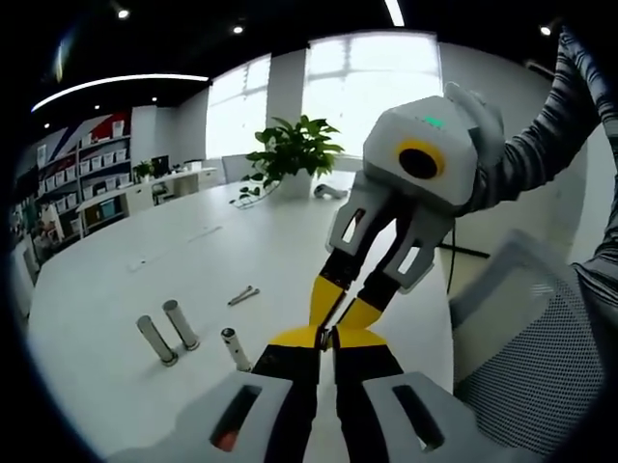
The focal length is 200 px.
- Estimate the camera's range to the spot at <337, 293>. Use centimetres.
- 13.4 centimetres.
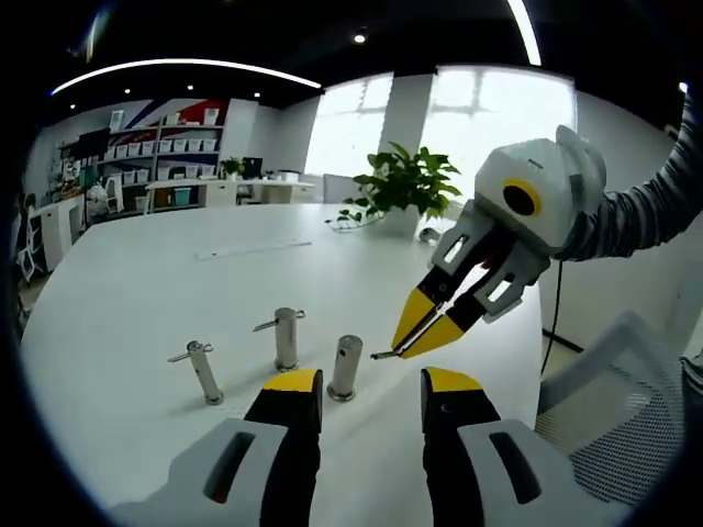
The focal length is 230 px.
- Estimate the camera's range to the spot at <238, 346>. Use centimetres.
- 21.5 centimetres.
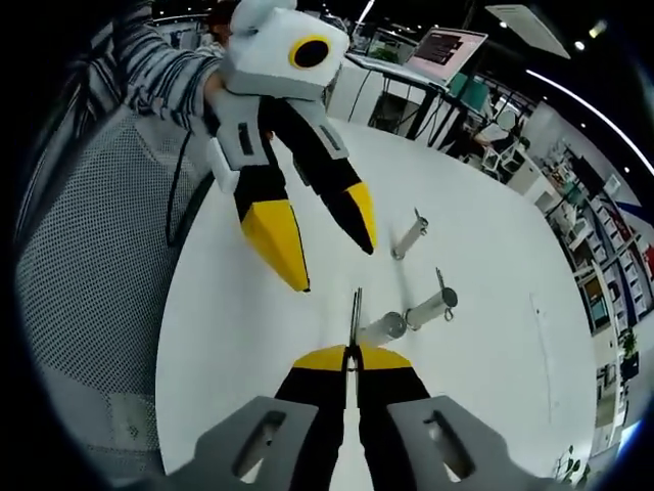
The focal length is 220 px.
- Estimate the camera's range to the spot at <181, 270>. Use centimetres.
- 17.3 centimetres.
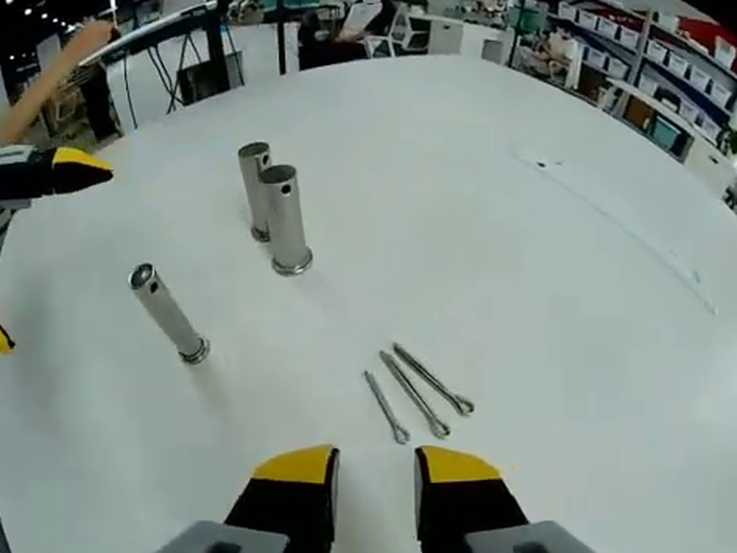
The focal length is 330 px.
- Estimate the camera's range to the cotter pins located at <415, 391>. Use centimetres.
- 14.8 centimetres.
